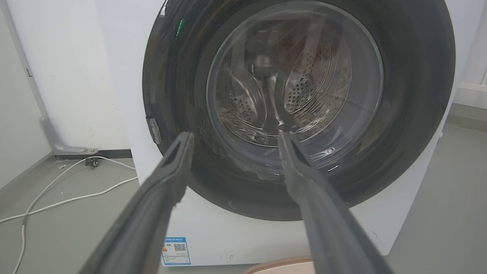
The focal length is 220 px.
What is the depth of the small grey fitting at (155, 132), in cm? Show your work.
True span ≈ 4.7 cm
Endpoints: (150, 117), (159, 144)
Span in the image = √((159 − 150)² + (144 − 117)²) = 28 px
Depth = focal length × true span / span in the image = 220 × 4.7 / 28 = 36.9 cm
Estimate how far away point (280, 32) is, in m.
0.354
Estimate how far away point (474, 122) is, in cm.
126.6
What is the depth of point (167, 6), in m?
0.286
